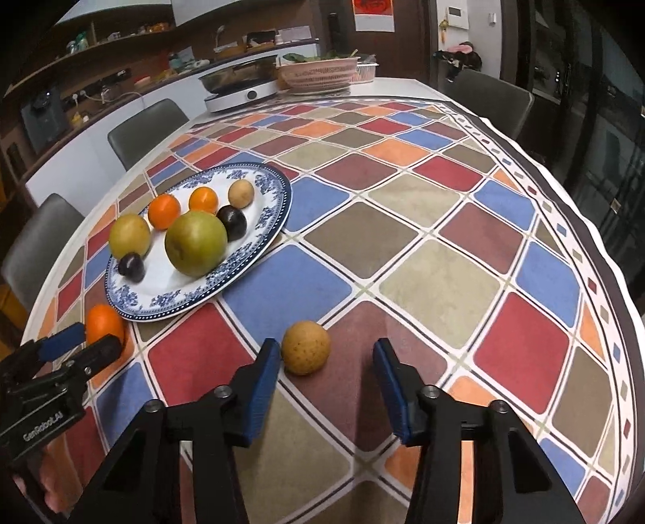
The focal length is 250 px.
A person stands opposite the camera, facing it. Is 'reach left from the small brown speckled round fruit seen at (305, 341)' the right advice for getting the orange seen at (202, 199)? no
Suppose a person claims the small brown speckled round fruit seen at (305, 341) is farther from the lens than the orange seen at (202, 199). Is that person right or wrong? wrong
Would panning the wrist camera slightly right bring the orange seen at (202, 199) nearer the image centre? no
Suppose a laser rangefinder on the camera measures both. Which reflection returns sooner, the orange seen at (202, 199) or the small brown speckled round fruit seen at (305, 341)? the small brown speckled round fruit
